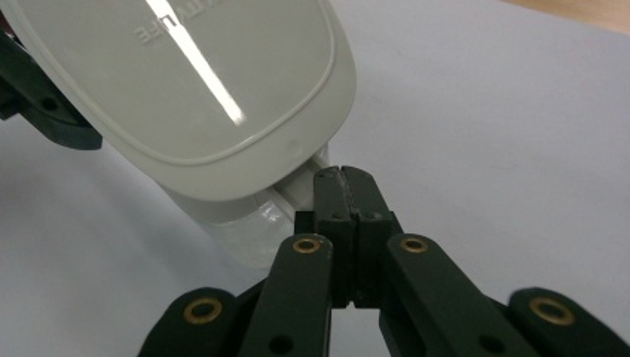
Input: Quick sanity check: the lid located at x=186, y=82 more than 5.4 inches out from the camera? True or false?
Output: false
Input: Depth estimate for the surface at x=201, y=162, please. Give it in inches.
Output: roughly 3.2 inches
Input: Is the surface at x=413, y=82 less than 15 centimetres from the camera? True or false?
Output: false
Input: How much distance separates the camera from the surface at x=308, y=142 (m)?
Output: roughly 0.090 metres
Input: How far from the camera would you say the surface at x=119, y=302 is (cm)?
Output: roughly 19.0 centimetres
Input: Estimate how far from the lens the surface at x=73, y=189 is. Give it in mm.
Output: roughly 239 millimetres
